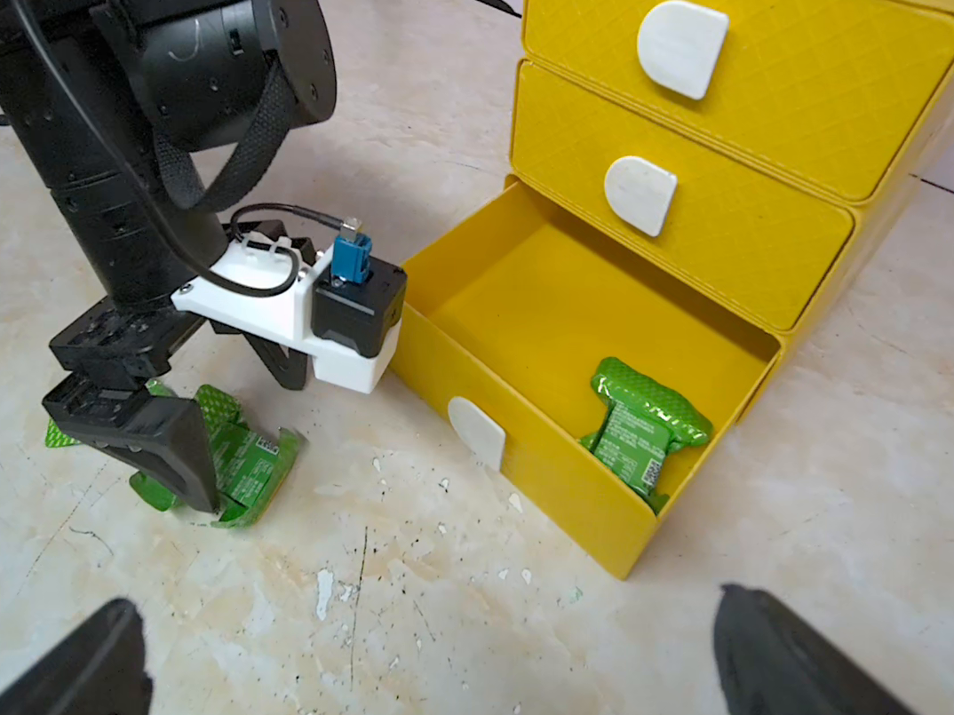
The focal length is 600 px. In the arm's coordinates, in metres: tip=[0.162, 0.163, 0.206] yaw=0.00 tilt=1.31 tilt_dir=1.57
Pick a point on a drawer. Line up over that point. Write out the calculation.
Drawer: pixel (749, 238)
Spot straight below the gripper: below the picture
Gap right in the picture ~ 0.149 m
Gap up in the picture ~ 0.191 m
Picture right, in the arm's axes = (cos(yaw), sin(yaw)) = (cos(0.00), sin(0.00)) = (1.000, 0.000)
Picture up, in the arm's axes = (-sin(yaw), cos(yaw)) = (0.000, 1.000)
Move = gap right * picture right + gap up * picture up = 0.149 * (1.000, 0.000) + 0.191 * (0.000, 1.000) = (0.149, 0.191) m
Goal = tip + move = (0.162, 0.163) + (0.149, 0.191) = (0.311, 0.354) m
Length of the move = sqrt(0.149**2 + 0.191**2) = 0.242 m
Lined up before the move (within 0.02 m)? 0.242 >= 0.02, so no
